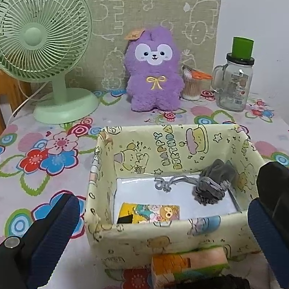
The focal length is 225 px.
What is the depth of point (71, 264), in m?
0.219
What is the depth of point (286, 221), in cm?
6.7
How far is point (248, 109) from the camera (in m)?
0.579
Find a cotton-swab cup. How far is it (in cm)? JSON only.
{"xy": [192, 85], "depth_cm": 57.8}
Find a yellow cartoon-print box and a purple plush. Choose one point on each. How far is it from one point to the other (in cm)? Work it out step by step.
Yellow cartoon-print box: pixel (160, 238), depth ≈ 17.4 cm
Purple plush: pixel (155, 74), depth ≈ 50.8 cm
Offset in the image plane ≈ 22.6 cm
Depth offset = 50.8 - 17.4 = 33.4 cm
Total distance = sqrt(offset in the image plane^2 + depth offset^2) = sqrt(22.6^2 + 33.4^2) = 40.3 cm
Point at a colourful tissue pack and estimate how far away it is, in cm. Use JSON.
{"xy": [149, 213], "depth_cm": 25.3}
